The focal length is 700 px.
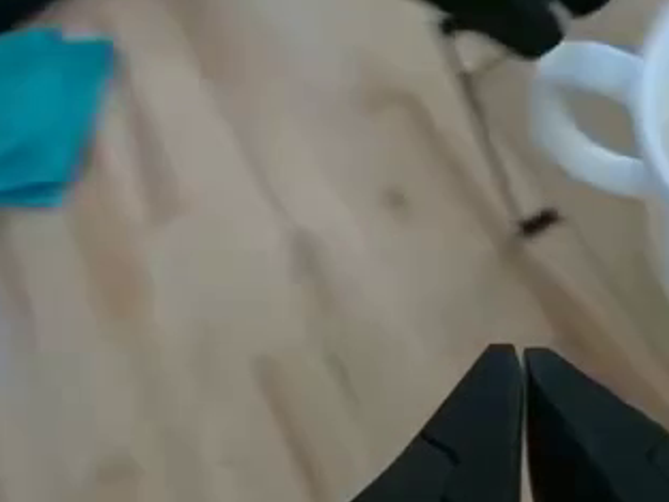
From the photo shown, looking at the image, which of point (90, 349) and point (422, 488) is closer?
point (422, 488)

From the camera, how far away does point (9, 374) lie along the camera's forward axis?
1.683ft

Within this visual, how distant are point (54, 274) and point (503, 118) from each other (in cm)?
38.0

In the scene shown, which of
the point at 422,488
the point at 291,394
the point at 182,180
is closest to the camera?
the point at 422,488

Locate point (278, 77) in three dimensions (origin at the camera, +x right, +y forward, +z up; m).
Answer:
(-0.038, 0.529, 0.127)

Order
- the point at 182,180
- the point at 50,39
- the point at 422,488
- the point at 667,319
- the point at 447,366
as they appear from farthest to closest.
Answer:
the point at 50,39, the point at 182,180, the point at 447,366, the point at 667,319, the point at 422,488

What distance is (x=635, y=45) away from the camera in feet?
0.832

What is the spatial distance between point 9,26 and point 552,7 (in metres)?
0.652

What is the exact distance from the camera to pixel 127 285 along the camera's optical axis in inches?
19.90

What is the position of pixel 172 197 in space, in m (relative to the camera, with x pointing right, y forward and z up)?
(-0.111, 0.521, 0.038)

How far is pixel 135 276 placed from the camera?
1.657ft

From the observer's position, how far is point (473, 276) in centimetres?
40.3

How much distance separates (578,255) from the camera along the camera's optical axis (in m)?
0.381

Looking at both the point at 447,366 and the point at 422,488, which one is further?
the point at 447,366

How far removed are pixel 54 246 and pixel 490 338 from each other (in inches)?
13.04

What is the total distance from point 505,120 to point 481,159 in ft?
0.563

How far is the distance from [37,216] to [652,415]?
458 mm

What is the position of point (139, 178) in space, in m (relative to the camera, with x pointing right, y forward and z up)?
(-0.137, 0.541, 0.053)

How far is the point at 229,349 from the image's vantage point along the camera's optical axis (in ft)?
1.482

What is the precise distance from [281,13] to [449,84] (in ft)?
0.536

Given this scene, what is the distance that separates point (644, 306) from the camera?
0.214 metres

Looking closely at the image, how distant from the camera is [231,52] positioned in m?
0.558

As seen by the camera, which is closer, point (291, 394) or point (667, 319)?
point (667, 319)
